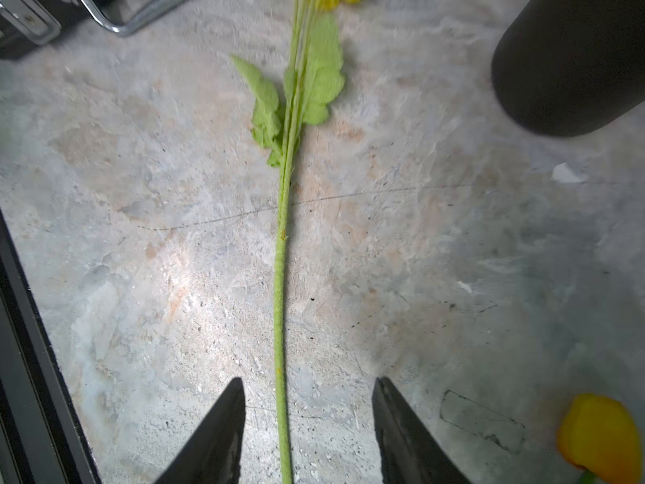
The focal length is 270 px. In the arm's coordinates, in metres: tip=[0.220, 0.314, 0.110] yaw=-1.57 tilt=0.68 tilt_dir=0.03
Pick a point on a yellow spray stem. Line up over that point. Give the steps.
Yellow spray stem: at (281, 293)
Spot straight below the gripper: (308, 347)
Offset right in the picture ≈ -0.019 m
Offset up in the picture ≈ 0.036 m
Picture right, in the arm's axes = (cos(yaw), sin(yaw)) = (cos(-1.57), sin(-1.57)) = (0.001, -1.000)
Picture up, in the arm's axes = (-sin(yaw), cos(yaw)) = (1.000, 0.001)
Move = offset right * picture right + offset up * picture up = -0.019 * (0.001, -1.000) + 0.036 * (1.000, 0.001) = (0.036, 0.019) m
Target = tip + move = (0.220, 0.314) + (0.036, 0.019) = (0.256, 0.333) m
Distance to move = sqrt(0.036^2 + 0.019^2) = 0.041 m
Lined up before the move (within 0.02 m)? 0.041 >= 0.02, so no
